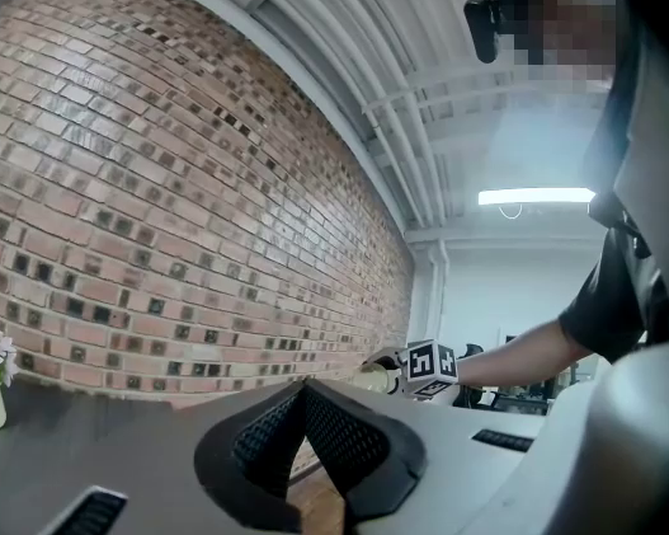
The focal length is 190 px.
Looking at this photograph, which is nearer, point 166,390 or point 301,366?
point 166,390

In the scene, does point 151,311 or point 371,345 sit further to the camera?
point 371,345

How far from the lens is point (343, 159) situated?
1283 mm

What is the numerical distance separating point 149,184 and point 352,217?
1.172 m

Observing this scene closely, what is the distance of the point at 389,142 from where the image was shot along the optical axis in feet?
4.961

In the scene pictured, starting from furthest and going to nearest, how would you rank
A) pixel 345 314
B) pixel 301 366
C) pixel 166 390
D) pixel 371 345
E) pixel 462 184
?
pixel 462 184, pixel 371 345, pixel 345 314, pixel 301 366, pixel 166 390

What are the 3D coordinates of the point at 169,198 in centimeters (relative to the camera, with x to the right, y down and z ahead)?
(-48.1, -21.7, 43.2)

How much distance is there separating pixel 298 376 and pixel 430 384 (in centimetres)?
79.6

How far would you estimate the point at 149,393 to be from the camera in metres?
0.338

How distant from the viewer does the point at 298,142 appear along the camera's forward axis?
2.983 feet

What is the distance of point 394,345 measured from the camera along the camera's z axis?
225.4 cm

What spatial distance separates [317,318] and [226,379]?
556 mm

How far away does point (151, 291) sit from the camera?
390 millimetres

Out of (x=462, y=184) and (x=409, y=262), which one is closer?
(x=462, y=184)

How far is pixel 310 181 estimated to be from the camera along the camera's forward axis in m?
0.976

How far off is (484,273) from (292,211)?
285.4 centimetres

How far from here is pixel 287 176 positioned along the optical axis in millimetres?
840

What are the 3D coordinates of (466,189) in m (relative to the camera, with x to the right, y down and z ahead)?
(1.656, -0.967, 2.136)

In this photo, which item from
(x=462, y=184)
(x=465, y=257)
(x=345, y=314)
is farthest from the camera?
(x=465, y=257)

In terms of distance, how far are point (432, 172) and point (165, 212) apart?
192.9 cm

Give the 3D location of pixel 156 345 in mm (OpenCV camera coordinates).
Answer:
(-507, 221, 385)

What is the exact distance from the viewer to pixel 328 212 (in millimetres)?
1101

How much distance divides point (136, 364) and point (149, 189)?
509 mm
